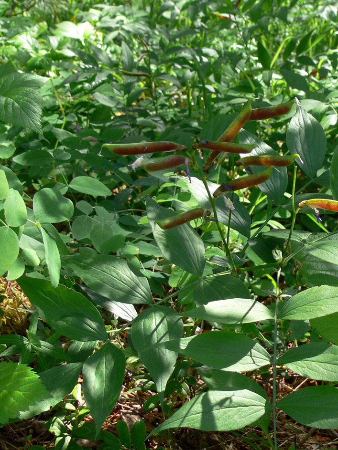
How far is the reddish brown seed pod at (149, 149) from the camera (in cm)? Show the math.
Edges: (108, 149), (185, 146)
Physical size ≈ 5.1 cm
Size in the image = √((185 − 108)² + (149 − 146)²) = 77 px
Focal length ≈ 730 px
Depth = focal length × physical size ÷ size in the image = 730 × 5.1 ÷ 77 = 48.4 cm
